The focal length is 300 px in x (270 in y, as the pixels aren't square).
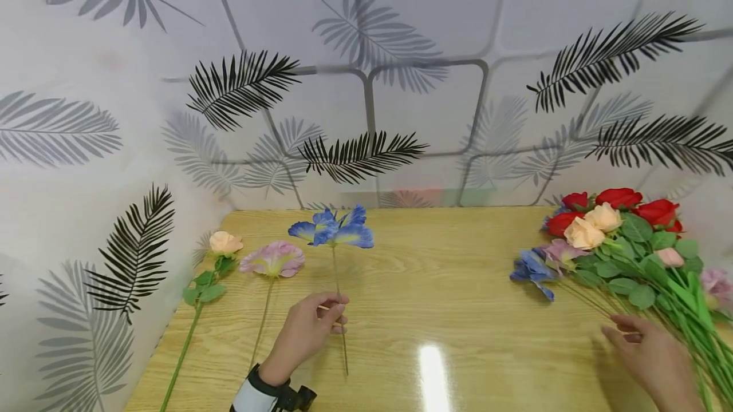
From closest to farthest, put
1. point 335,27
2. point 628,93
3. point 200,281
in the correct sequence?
point 335,27
point 628,93
point 200,281

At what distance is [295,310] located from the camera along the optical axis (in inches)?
16.33

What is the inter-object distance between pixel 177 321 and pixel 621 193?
93.0cm

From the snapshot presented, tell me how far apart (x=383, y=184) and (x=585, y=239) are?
1.329 feet

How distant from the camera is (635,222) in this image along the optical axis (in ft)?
1.81

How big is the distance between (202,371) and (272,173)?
1.442 ft

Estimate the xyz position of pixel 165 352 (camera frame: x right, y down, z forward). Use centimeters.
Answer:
(-36.4, 29.4, 53.8)

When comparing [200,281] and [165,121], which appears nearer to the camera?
[165,121]

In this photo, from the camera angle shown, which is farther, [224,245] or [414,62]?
[224,245]

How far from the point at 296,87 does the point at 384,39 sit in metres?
0.17

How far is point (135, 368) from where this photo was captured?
1.596 ft

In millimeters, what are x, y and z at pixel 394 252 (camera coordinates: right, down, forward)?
(65, 113, 665)

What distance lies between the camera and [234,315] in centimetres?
58.3

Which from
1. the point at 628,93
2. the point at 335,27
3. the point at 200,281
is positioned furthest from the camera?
the point at 200,281

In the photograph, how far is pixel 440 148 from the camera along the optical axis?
0.59 meters

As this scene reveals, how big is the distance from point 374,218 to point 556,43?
1.649 ft

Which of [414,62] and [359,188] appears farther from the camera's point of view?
[359,188]

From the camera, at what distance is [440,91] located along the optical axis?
0.49 metres

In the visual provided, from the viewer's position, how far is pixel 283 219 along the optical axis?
0.79m

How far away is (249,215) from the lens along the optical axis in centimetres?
79.4

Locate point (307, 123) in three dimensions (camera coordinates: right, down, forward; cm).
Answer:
(-11.0, -17.5, 56.2)

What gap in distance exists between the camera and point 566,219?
2.002ft

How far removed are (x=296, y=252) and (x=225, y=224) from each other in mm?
288
